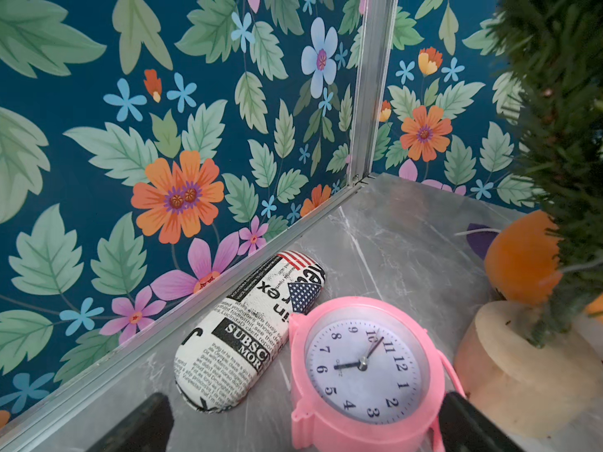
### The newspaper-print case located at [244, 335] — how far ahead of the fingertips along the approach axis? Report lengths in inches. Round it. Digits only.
4

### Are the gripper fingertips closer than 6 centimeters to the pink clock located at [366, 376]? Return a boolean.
false

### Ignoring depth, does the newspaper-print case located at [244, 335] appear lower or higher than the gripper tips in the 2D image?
higher

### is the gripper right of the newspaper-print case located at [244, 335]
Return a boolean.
true

